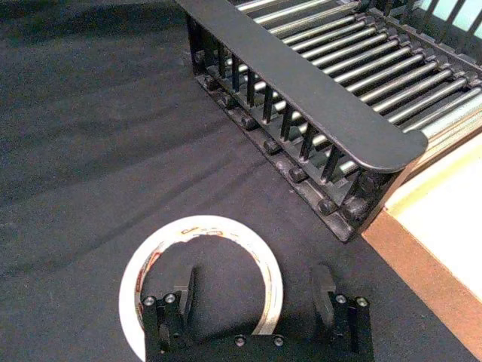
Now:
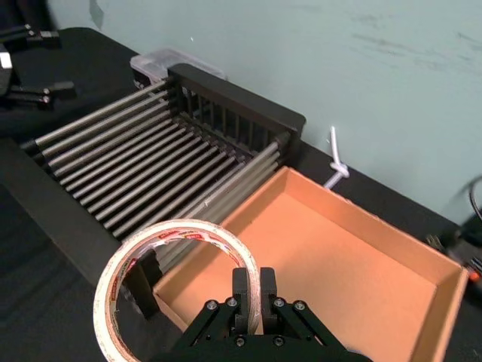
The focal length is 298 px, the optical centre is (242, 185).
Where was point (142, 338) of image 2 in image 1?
[340, 263]
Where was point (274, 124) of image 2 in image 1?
out of view
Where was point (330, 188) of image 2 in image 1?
out of view
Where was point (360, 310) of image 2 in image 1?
out of view
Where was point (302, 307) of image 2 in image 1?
on the gripper
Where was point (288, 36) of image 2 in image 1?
out of view
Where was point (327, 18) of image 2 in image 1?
out of view
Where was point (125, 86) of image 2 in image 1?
out of view
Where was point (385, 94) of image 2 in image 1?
out of view
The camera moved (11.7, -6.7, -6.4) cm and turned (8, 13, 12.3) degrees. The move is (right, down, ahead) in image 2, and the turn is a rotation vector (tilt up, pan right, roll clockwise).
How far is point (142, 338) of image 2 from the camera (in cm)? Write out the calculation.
In image 1: (340, 263)
Lens distortion: small
Corrected for the turn = (340, 263) rotated by (-8, -13, -12.3) degrees = (290, 288)
Shift in x = 290 - 142 = 148 px
Pixels from centre = 290 - 242 = 48 px
Depth = (focal length * move right - pixels from centre * move ahead) / shift = (298 * 11.7 - 48 * (-6.4)) / 148 = (3486.6 - (-307.2)) / 148 = 3793.8 / 148 = 25.6 cm
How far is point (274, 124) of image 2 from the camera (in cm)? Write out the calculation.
In image 1: out of view, so can't triangulate
Estimated depth ≈ 33.6 cm
